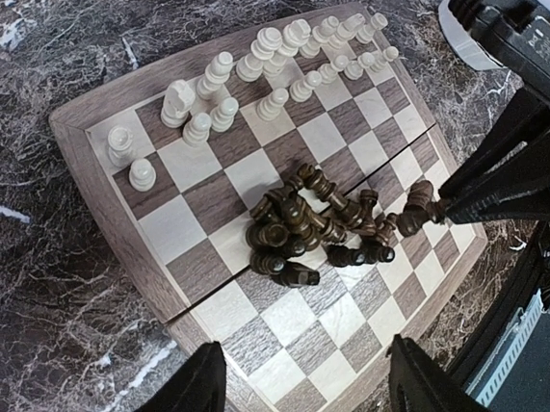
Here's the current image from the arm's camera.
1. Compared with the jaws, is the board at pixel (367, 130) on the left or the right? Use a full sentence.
From the hand's current position, the board at pixel (367, 130) is to the right.
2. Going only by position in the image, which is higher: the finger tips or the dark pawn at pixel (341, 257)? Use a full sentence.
In the image, the dark pawn at pixel (341, 257) appears higher than the finger tips.
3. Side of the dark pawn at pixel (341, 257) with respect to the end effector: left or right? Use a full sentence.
Compared with the jaws, the dark pawn at pixel (341, 257) is off to the right.
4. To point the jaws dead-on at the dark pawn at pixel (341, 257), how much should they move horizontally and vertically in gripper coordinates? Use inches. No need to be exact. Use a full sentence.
It's 1 in right and 2 in down in the gripper's frame.
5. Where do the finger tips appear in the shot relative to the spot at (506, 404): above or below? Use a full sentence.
In the shot, the finger tips are above the spot at (506, 404).
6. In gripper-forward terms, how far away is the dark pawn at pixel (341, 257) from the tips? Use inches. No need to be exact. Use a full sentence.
The forward offset of the dark pawn at pixel (341, 257) from the gripper's fingertips along the gripper's axis is 4 in.
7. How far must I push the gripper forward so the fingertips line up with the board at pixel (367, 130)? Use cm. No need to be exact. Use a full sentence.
The gripper's remaining advance to be level with the board at pixel (367, 130) is 19 cm.
